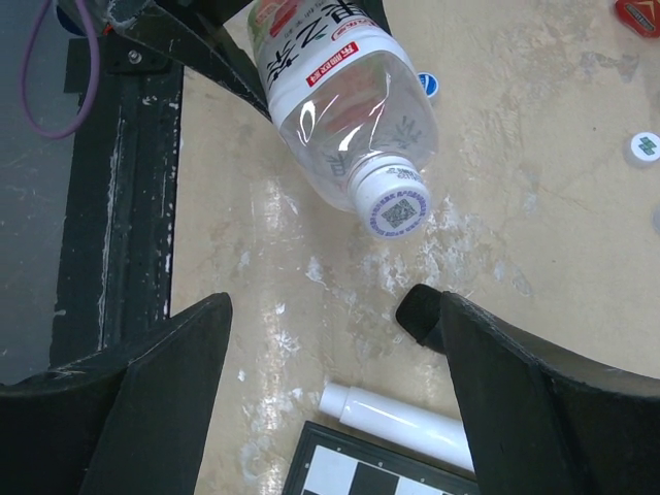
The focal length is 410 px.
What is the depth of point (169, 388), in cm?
9.5
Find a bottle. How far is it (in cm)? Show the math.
Position in the image: (349, 105)
Opposite edges: (284, 139), (418, 80)
Size in the image = √((418 − 284)² + (139 − 80)²) = 146 px
True size ≈ 6.6 cm
Depth = focal length × true size / size in the image = 410 × 6.6 / 146 = 18.5 cm
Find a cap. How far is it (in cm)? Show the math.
Position in the image: (390, 196)
Opposite edges: (371, 159), (408, 233)
Size in the image = √((408 − 371)² + (233 − 159)²) = 83 px
True size ≈ 3.4 cm
Depth = focal length × true size / size in the image = 410 × 3.4 / 83 = 16.8 cm
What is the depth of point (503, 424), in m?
0.091
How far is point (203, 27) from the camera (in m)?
0.208
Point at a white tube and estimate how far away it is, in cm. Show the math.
Position in the image: (436, 435)
Opposite edges: (394, 443), (408, 405)
Size in the image = √((408 − 394)² + (443 − 405)²) = 40 px
True size ≈ 3.1 cm
Depth = focal length × true size / size in the image = 410 × 3.1 / 40 = 31.8 cm
